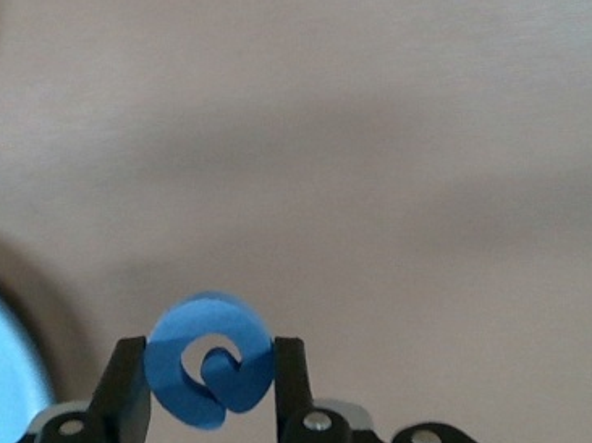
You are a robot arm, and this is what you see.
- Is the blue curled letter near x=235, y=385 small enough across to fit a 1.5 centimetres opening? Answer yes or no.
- No.
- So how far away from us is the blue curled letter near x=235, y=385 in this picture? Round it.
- 6 inches.
